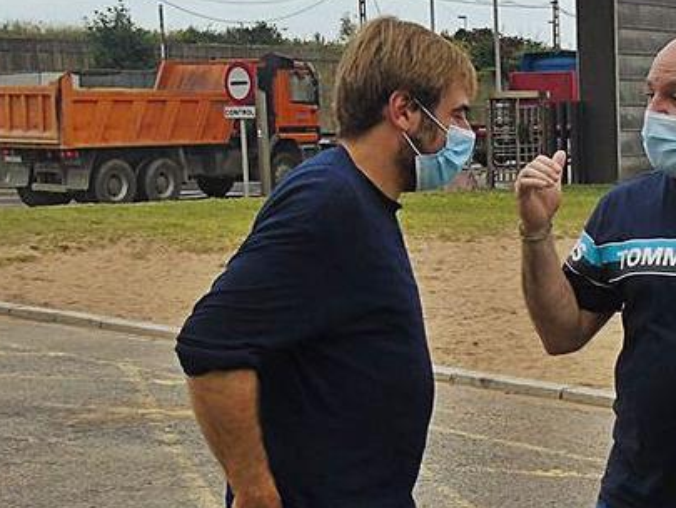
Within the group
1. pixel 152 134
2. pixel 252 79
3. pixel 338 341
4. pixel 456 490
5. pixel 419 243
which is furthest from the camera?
pixel 152 134

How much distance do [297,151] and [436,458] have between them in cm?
1960

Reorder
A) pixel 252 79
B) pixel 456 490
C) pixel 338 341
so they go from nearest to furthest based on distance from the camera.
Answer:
pixel 338 341, pixel 456 490, pixel 252 79

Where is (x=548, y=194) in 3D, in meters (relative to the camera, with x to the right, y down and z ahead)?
(0.44, -0.12, 3.13)

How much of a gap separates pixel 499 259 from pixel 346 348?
12.4m

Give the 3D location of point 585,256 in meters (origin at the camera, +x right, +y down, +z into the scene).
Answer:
(0.53, 0.01, 3.25)

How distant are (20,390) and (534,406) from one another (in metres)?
3.19

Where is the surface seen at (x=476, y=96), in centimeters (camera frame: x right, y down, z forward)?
(29, -33, 319)

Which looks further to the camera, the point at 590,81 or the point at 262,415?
the point at 590,81

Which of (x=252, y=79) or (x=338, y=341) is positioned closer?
(x=338, y=341)

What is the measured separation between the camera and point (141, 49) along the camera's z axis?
44.9 metres

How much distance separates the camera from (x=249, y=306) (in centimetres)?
268

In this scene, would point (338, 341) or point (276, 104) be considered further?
point (276, 104)

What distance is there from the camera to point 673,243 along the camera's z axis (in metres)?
3.03

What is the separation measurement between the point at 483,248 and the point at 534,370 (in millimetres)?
5895

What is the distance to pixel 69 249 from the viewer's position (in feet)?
51.9

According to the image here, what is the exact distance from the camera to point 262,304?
8.78ft

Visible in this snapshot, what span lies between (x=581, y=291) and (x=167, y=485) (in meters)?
4.06

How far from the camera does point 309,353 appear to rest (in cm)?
275

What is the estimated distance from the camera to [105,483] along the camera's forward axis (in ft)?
23.2

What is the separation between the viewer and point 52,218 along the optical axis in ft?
58.6

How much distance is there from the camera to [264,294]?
8.79 feet

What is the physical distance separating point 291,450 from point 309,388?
12 cm
